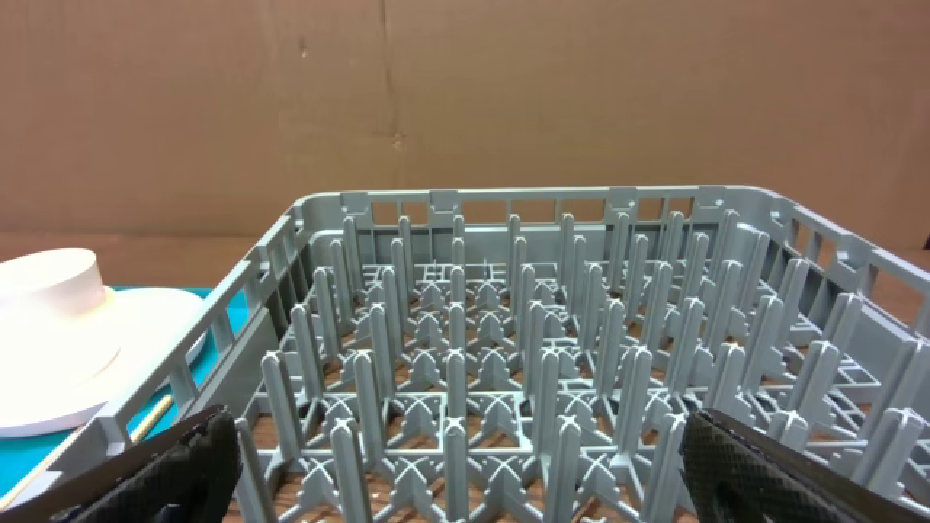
Relative to my fingertips, how far to the side is the dish rack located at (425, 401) in millimetres? -> left by 27
From where this photo was taken, how far away is the dish rack in millimetres? Digits only. -> 335
